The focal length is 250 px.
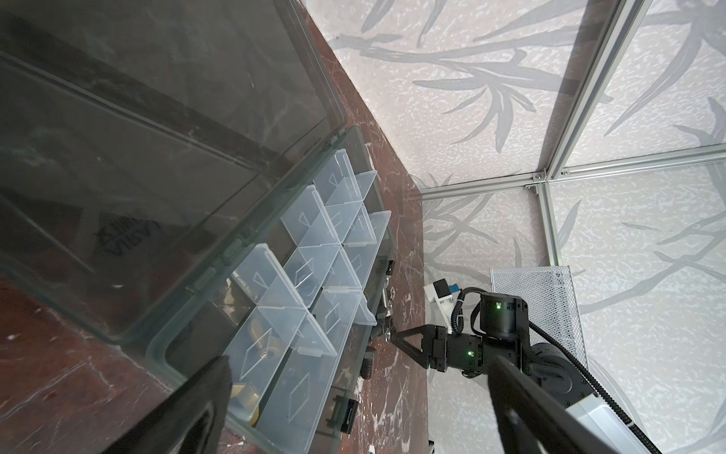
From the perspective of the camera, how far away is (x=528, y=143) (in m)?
0.657

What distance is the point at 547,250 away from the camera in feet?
2.409

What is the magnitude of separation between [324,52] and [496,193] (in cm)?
69.8

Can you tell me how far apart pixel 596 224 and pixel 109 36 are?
989mm

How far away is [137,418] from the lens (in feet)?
0.476

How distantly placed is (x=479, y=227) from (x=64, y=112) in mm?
890

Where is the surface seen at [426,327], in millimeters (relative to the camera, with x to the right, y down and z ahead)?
(116, 170, 459)

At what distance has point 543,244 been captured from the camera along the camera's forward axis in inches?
29.46

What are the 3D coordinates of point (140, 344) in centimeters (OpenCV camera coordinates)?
(-10.4, 5.2, 12.0)

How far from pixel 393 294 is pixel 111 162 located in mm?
474

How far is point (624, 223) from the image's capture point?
68.9 centimetres

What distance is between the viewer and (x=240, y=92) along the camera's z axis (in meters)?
0.227

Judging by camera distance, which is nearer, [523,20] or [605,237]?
[523,20]

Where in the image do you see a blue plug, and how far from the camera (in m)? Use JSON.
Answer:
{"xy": [454, 290], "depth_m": 0.484}

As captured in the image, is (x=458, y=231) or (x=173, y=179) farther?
(x=458, y=231)

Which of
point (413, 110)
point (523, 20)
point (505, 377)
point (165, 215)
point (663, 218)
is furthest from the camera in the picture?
point (663, 218)

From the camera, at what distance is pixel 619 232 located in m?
0.688

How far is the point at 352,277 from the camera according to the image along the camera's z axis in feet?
0.902
